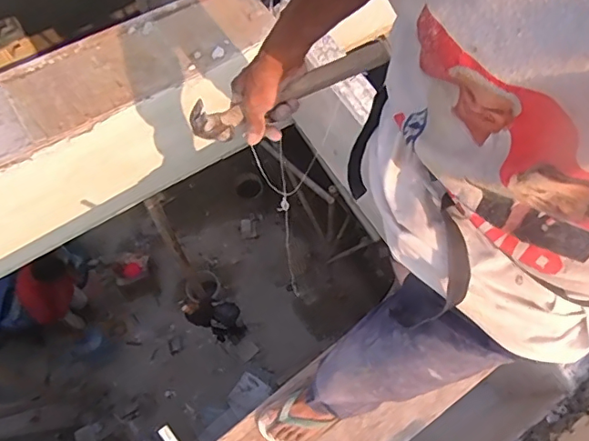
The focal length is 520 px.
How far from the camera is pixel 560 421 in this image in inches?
51.33

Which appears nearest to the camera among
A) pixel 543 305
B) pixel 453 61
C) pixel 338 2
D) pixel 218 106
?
pixel 453 61

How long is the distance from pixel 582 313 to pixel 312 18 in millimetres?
413

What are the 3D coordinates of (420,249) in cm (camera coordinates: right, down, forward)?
(12.0, 2.8, 48.9)

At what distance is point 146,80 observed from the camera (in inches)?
67.87

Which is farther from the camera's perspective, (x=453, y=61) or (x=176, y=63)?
(x=176, y=63)

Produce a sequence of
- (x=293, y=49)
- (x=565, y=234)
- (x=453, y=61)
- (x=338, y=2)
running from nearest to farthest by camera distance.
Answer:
(x=453, y=61), (x=565, y=234), (x=338, y=2), (x=293, y=49)

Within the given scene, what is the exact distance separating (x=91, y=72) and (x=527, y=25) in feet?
5.668

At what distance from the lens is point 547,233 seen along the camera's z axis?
0.353 metres

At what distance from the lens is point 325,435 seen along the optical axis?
1271mm

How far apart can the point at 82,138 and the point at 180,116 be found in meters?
0.341

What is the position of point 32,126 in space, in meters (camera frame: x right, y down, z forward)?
(-0.807, -0.291, 1.706)

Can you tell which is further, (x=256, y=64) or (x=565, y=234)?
(x=256, y=64)

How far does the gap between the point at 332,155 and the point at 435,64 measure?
187.5cm

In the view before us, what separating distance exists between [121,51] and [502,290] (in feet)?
5.340

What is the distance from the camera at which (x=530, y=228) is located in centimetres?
35.9

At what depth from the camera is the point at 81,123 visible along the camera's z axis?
1703mm

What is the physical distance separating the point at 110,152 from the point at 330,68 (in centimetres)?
135.2

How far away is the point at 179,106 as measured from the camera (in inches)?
72.94

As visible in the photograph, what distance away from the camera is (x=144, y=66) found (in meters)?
1.726

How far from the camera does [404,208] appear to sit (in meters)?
0.492

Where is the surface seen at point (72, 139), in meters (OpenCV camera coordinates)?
(-0.689, -0.253, 1.707)

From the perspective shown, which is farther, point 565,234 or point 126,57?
point 126,57
